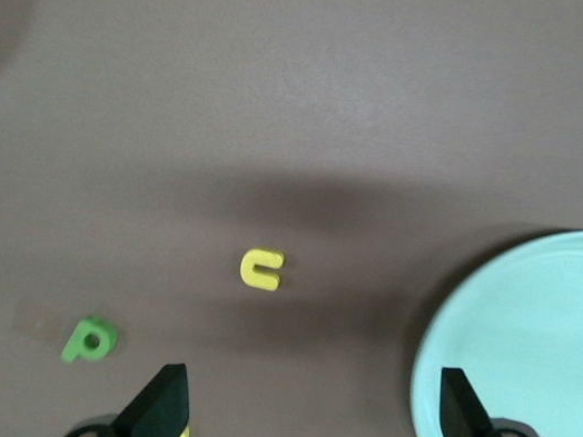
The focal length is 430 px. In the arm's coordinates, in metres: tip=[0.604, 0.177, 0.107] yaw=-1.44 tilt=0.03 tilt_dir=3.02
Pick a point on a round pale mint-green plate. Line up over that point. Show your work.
Round pale mint-green plate: pixel (572, 334)
Spot straight below the gripper: (329, 290)
Gap right in the image ≈ 0.155 m
Gap up in the image ≈ -0.030 m
Image right, in the arm's axes = (cos(yaw), sin(yaw)) = (cos(-1.44), sin(-1.44)) = (0.130, -0.991)
Image up, in the arm's axes = (-sin(yaw), cos(yaw)) = (0.991, 0.130)
Move = gap right · image right + gap up · image up = 0.155 · (0.130, -0.991) + (-0.030) · (0.991, 0.130) = (-0.010, -0.158) m
Target = tip + move = (0.604, 0.177) + (-0.010, -0.158) = (0.594, 0.019) m
Distance to move = √((-0.010)² + (-0.158)²) = 0.158 m
Already lined up (within 0.02 m)? 0.158 ≥ 0.02, so no
